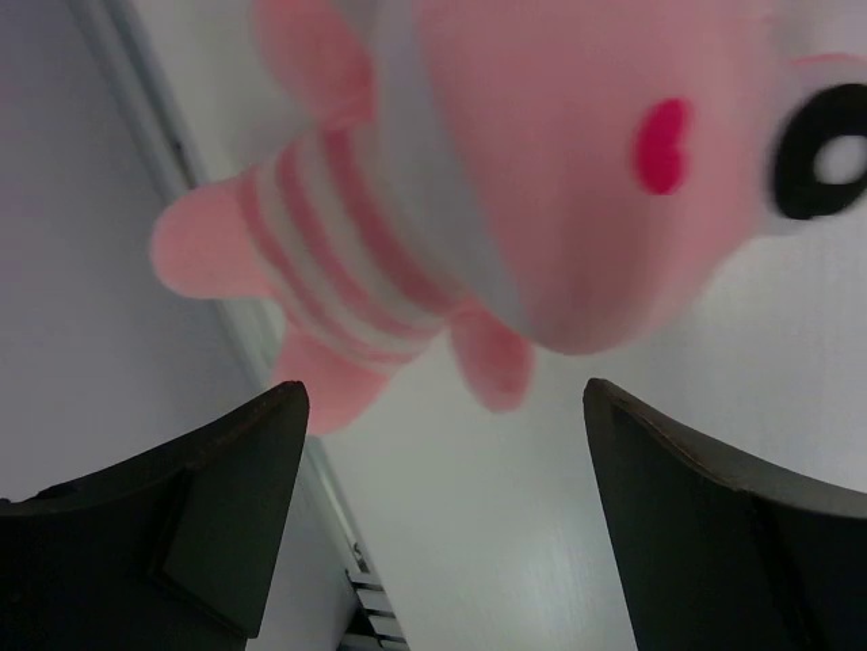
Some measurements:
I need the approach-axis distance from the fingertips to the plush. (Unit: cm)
Looks like 1.3 cm.
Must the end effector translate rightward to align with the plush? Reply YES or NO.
YES.
